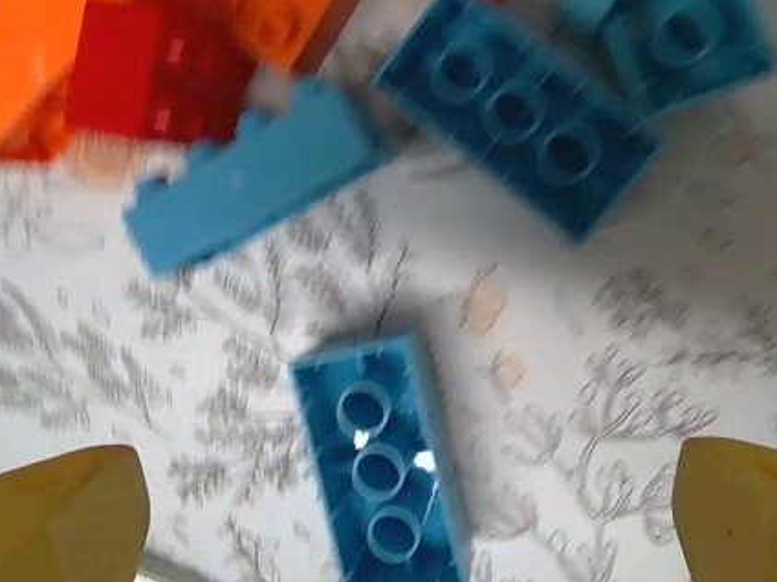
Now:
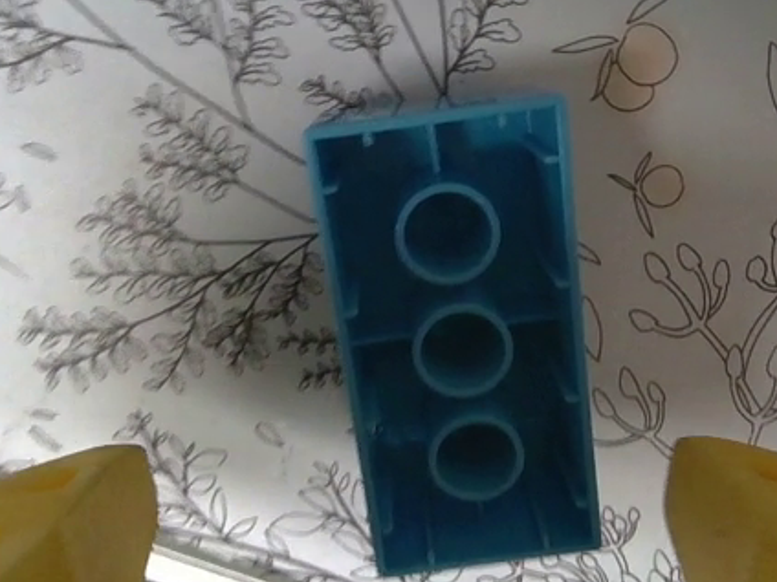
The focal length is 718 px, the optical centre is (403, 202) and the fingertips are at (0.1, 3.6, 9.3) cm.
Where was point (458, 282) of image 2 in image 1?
[370, 437]
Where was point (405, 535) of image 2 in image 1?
out of view
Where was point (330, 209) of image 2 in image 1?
[305, 403]
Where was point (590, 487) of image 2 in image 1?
[457, 553]
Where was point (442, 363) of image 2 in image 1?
[370, 483]
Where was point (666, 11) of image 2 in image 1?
[492, 278]
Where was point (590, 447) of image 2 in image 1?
[467, 532]
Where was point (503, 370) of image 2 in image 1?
[399, 485]
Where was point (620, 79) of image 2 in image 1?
[473, 316]
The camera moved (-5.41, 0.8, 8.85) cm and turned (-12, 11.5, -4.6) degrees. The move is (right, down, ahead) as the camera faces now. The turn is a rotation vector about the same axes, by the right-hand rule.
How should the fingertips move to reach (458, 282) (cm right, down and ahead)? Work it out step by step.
Match in image 1: (370, 437)
Lens distortion: small
With the camera's turn undone = (370, 437) rotated by (12, -11.5, 4.6) degrees = (214, 274)
Shift in x = 214 − 458 = -244 px
Pixels from centre = 214 − 403 = -189 px
Depth = (focal length × move right − pixels from centre × move ahead) ÷ shift = (718 × (-5.41) − (-189) × 8.85) ÷ (-244) = (-3884.38 − (-1672.65)) ÷ (-244) = -2211.73 ÷ (-244) = 9.1 cm
Right of the camera = (x − centre x) × depth ÷ focal length = (458 − 403) × 9.1 ÷ 718 = 0.7 cm
Down from the camera = (y − centre y) × depth ÷ focal length = (282 − 202) × 9.1 ÷ 718 = 1.0 cm
Offset = (right, down, depth) − fingertips = (0.7, 1.0, 9.1) − (0.1, 3.6, 9.3) = (0.6, -2.6, -0.2) cm
Would closing now pinch that exact spot? no
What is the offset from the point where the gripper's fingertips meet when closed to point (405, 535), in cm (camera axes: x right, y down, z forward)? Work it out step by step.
Match in image 1: out of view, so can't triangulate
Estimated depth ≈ 10.2 cm
Right of the camera = (x − centre x) × depth ÷ focal length = (405 − 403) × 10.2 ÷ 718 = 0.0 cm
Down from the camera = (y − centre y) × depth ÷ focal length = (535 − 202) × 10.2 ÷ 718 = 4.7 cm
Offset = (right, down, depth) − fingertips = (0.0, 4.7, 10.2) − (0.1, 3.6, 9.3) = (-0.1, 1.1, 0.9) cm
Would closing now pinch that exact spot? maybe
